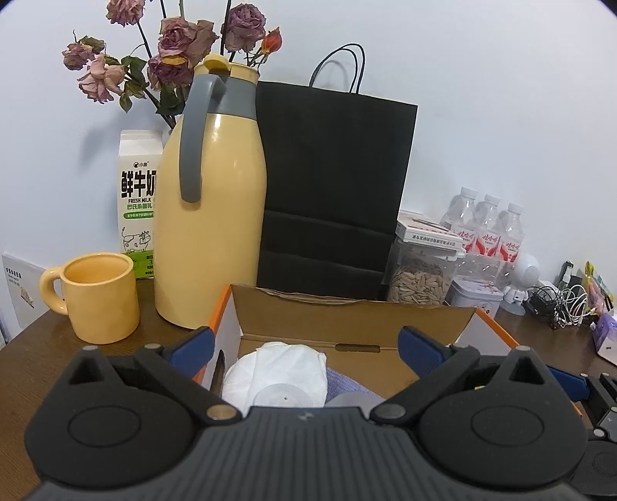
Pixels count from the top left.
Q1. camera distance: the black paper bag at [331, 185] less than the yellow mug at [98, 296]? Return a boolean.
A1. false

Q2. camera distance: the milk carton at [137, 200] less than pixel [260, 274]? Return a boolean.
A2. true

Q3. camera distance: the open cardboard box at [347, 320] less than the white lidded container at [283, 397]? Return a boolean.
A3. false

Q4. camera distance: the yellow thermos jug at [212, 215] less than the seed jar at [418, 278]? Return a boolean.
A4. true

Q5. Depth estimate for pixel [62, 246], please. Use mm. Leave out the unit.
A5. 581

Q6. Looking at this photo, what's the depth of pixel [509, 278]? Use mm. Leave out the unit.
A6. 523

